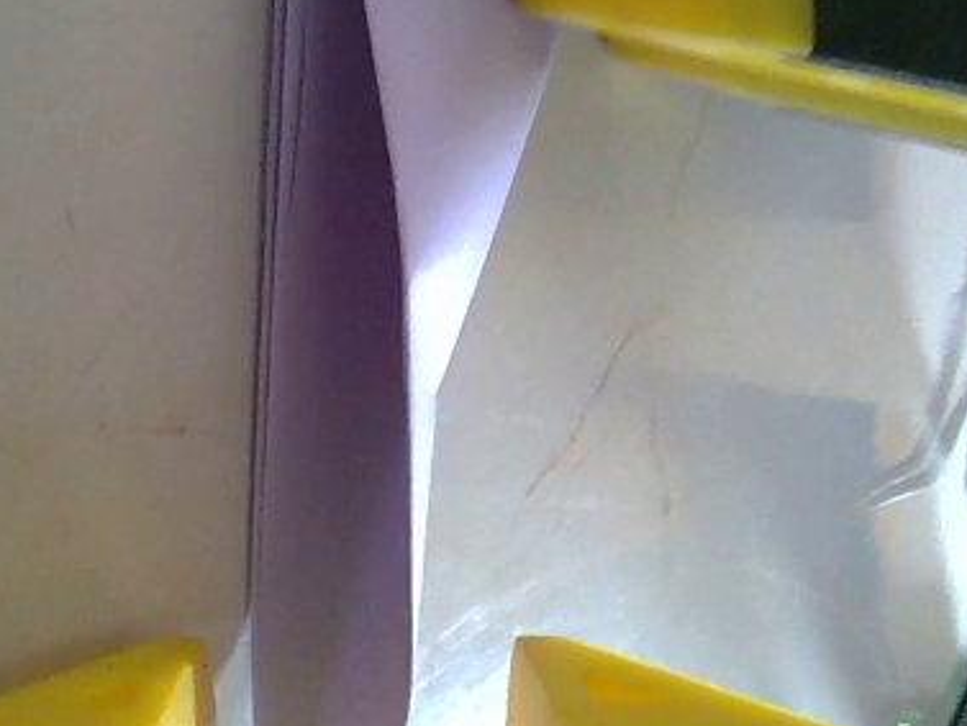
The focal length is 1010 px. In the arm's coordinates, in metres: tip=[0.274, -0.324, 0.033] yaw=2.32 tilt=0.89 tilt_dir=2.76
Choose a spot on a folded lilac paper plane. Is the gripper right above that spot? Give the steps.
Folded lilac paper plane: at (334, 550)
Where the gripper would land: (247, 643)
Gap right in the picture ≈ 0.012 m
Gap up in the picture ≈ 0.008 m
Picture right, in the arm's axes = (cos(yaw), sin(yaw)) = (cos(2.32), sin(2.32)) = (-0.681, 0.732)
Picture up, in the arm's axes = (-sin(yaw), cos(yaw)) = (-0.732, -0.681)
Move = gap right * picture right + gap up * picture up = 0.012 * (-0.681, 0.732) + 0.008 * (-0.732, -0.681) = (-0.014, 0.003) m
New position = tip + move = (0.274, -0.324) + (-0.014, 0.003) = (0.260, -0.321) m
Length of the move = sqrt((-0.014)^2 + 0.003^2) = 0.014 m
Lined up (within 0.02 m)? 0.014 < 0.02, so yes
